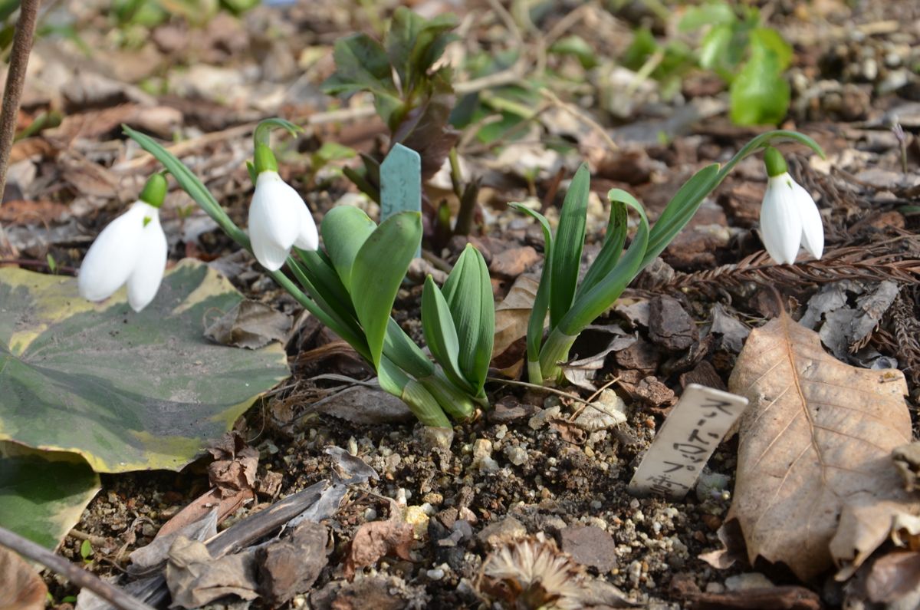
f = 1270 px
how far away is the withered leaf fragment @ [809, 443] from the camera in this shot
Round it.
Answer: 31 cm.
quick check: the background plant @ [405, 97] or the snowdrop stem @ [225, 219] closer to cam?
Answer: The snowdrop stem.
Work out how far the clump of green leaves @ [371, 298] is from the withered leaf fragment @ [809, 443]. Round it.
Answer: 11 cm.
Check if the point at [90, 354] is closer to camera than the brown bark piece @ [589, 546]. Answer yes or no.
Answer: No.
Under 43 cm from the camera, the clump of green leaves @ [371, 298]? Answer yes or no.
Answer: Yes.
